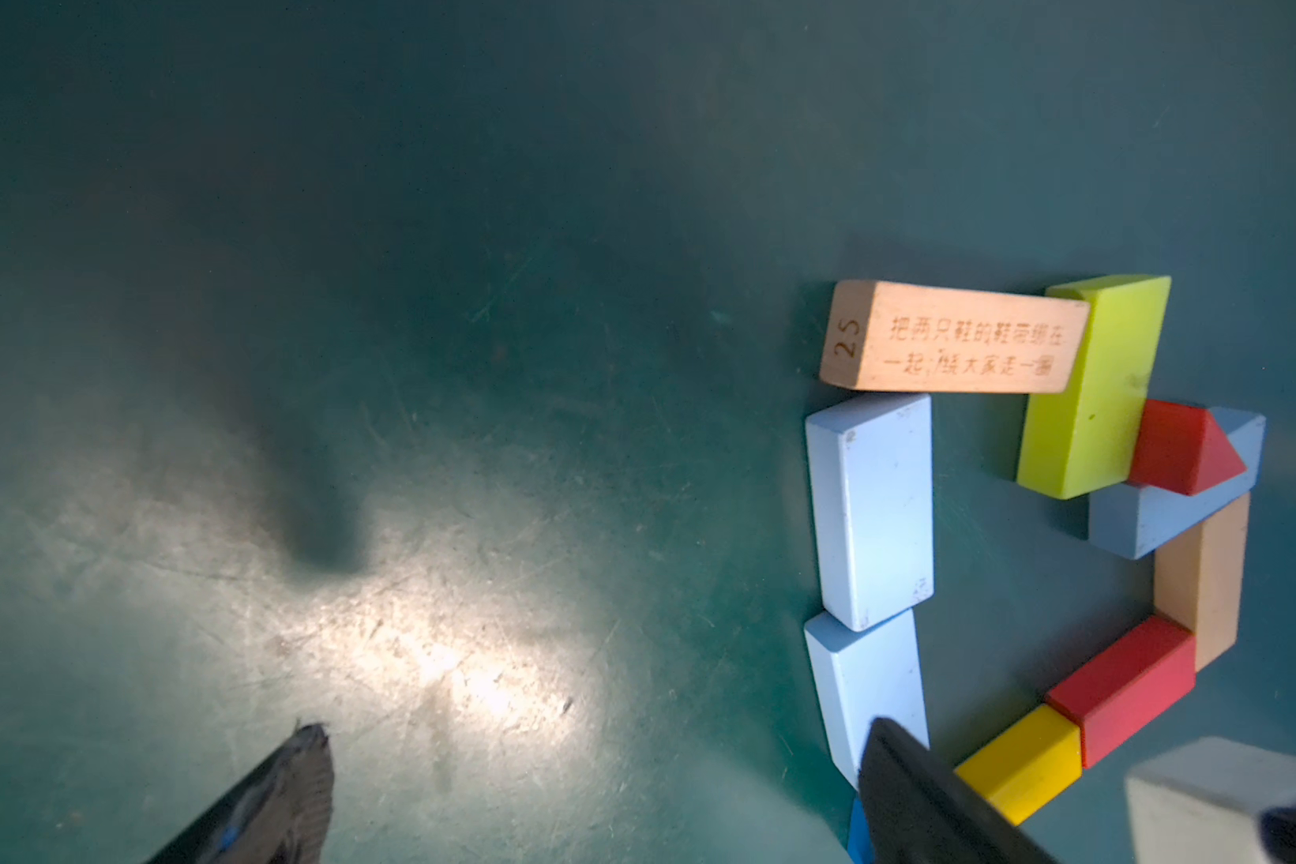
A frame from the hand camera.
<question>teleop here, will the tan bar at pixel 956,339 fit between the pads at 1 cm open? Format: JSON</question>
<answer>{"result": false}</answer>
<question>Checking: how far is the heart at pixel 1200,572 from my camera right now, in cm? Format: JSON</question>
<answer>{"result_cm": 19.5}</answer>
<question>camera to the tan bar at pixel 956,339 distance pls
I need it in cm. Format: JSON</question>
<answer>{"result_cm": 13.3}</answer>
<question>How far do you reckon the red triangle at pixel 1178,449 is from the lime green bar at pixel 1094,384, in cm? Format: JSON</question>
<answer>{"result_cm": 3.3}</answer>
